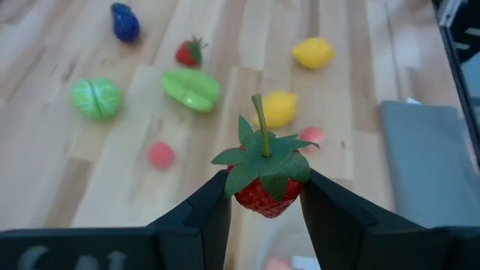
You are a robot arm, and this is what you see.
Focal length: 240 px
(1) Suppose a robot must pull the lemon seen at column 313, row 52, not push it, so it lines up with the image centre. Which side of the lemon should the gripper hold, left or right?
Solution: left
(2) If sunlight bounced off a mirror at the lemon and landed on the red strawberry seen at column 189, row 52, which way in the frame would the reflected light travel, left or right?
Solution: left
